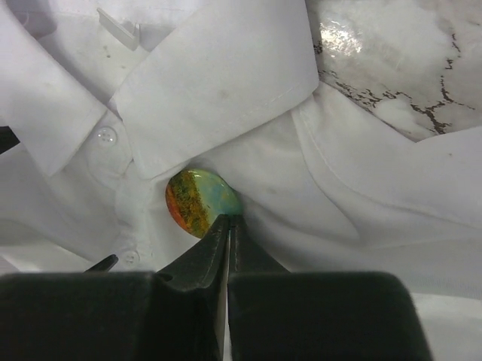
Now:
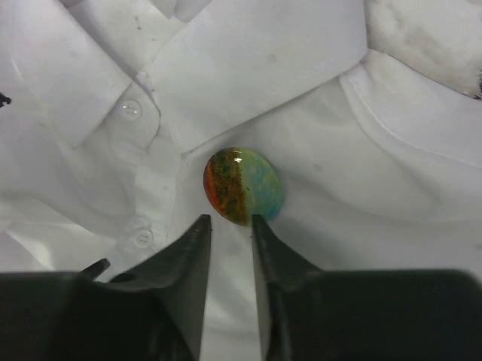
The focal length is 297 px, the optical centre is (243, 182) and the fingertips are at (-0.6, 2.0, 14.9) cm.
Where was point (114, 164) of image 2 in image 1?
[94, 189]
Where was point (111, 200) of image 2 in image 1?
[95, 224]
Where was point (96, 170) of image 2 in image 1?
[78, 196]
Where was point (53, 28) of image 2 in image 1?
[26, 61]
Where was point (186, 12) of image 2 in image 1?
[148, 43]
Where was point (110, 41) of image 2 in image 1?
[82, 70]
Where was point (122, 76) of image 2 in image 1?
[96, 103]
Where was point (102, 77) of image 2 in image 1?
[77, 106]
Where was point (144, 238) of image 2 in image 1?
[130, 259]
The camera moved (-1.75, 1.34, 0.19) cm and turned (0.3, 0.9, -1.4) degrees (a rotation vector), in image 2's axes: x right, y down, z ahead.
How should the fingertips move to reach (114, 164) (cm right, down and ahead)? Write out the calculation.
In image 1: (94, 189)
Lens distortion: small
Without the rotation = (94, 189) rotated by (-0.3, -0.9, 1.4) degrees = (88, 187)
Disparity in x = 88 - 114 = -26 px
Pixels from centre = 88 - 243 = -155 px
Depth = (focal length × move right - pixels from centre × move ahead) / disparity = (297 × (-1.75) - (-155) × 0.19) / (-26) = (-519.75 - (-29.45)) / (-26) = -490.3 / (-26) = 18.9 cm
Right of the camera = (x - centre x) × depth / focal length = (114 - 243) × 18.9 / 297 = -8.2 cm
Down from the camera = (y - centre y) × depth / focal length = (164 - 182) × 18.9 / 297 = -1.1 cm
From the fingertips = (right, down, depth) - fingertips = (-8.2, -1.1, 18.9) - (-0.6, 2.0, 14.9) = (-7.6, -3.1, 4.0) cm
If I closed now, would that point be between the fingertips? no
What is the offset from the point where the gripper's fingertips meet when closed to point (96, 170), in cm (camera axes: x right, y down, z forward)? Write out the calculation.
In image 1: (78, 196)
Lens distortion: small
Without the rotation = (78, 196) rotated by (-0.3, -0.9, 1.4) degrees = (71, 194)
Disparity in x = 71 - 96 = -25 px
Pixels from centre = 71 - 243 = -172 px
Depth = (focal length × move right - pixels from centre × move ahead) / disparity = (297 × (-1.75) - (-172) × 0.19) / (-25) = (-519.75 - (-32.68)) / (-25) = -487.07 / (-25) = 19.5 cm
Right of the camera = (x - centre x) × depth / focal length = (96 - 243) × 19.5 / 297 = -9.7 cm
Down from the camera = (y - centre y) × depth / focal length = (170 - 182) × 19.5 / 297 = -0.8 cm
From the fingertips = (right, down, depth) - fingertips = (-9.7, -0.8, 19.5) - (-0.6, 2.0, 14.9) = (-9.1, -2.8, 4.6) cm
If I closed now, would that point be between the fingertips? no
